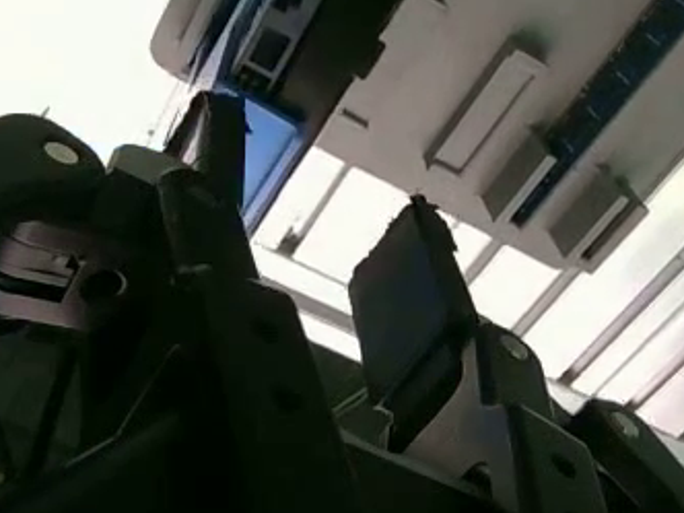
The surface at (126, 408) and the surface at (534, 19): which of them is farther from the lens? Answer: the surface at (534, 19)
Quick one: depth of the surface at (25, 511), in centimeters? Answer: approximately 6.5 cm
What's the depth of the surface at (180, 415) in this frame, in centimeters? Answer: approximately 8.3 cm
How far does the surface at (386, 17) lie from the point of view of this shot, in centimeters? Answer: approximately 15.8 cm
